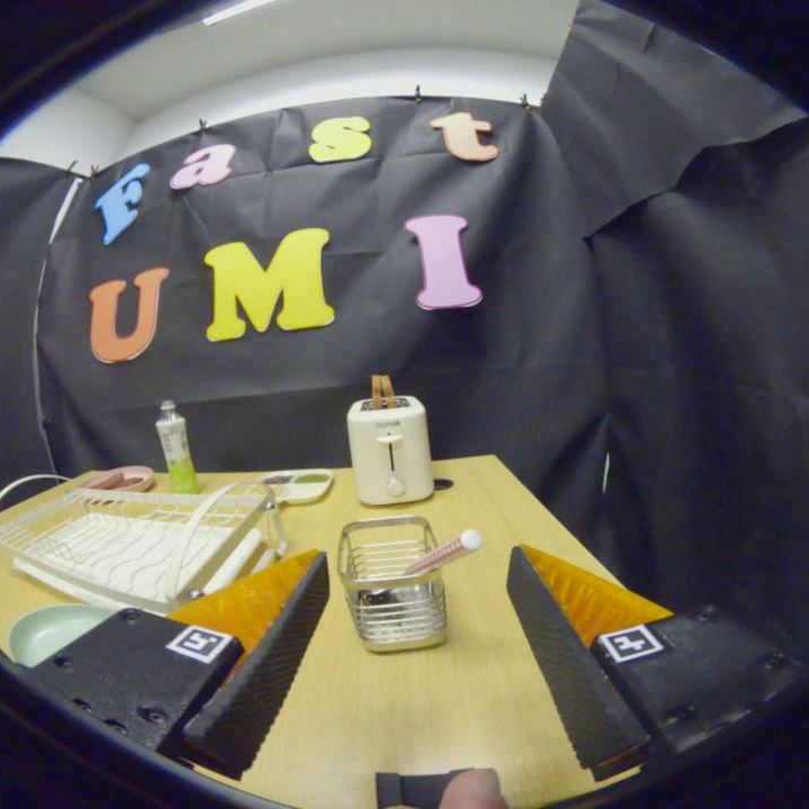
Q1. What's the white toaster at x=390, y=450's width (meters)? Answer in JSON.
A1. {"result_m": 0.114}

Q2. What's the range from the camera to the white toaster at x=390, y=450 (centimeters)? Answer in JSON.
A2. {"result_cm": 52.2}

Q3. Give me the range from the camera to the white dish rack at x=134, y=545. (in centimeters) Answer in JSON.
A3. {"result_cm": 31.6}

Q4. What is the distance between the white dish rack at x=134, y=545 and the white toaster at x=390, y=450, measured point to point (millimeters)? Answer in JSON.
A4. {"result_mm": 406}

